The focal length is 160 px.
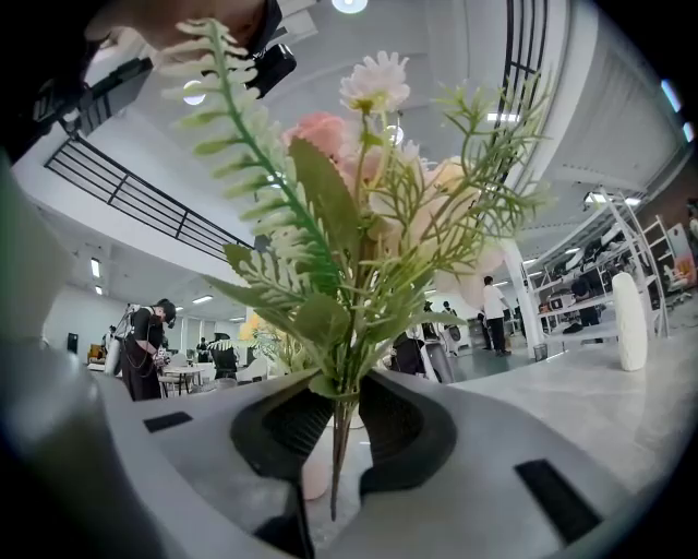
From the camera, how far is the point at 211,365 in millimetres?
1615
